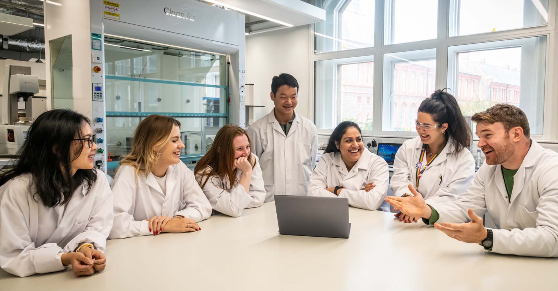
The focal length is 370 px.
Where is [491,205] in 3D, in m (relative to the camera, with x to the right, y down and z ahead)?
(1.08, 0.30, 1.88)

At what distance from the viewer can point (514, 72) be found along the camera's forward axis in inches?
165

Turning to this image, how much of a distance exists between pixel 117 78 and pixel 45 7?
32.6 inches

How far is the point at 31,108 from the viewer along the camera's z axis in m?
3.91

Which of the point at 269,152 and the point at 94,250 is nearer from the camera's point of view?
the point at 94,250

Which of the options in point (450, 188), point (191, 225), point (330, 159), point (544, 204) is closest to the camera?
point (544, 204)

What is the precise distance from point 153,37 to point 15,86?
1.74 meters

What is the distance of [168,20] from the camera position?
2.95 metres

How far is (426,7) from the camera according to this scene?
480 centimetres

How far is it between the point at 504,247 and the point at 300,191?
174cm

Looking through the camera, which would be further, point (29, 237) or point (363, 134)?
point (363, 134)

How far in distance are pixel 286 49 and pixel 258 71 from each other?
654 mm

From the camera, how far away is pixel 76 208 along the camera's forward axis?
4.96 feet

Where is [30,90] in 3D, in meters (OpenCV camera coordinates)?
(-2.42, -0.54, 3.60)

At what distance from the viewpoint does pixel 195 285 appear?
1.26 meters

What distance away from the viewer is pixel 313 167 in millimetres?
3354

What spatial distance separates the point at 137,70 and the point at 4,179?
1844 millimetres

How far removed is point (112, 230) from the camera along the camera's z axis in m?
1.76

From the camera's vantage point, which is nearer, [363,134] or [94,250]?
[94,250]

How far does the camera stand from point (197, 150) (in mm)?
3609

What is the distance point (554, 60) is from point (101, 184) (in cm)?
443

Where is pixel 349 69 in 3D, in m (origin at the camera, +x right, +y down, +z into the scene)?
(1.08, -1.17, 5.67)

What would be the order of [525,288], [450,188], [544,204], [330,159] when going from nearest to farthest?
[525,288]
[544,204]
[450,188]
[330,159]
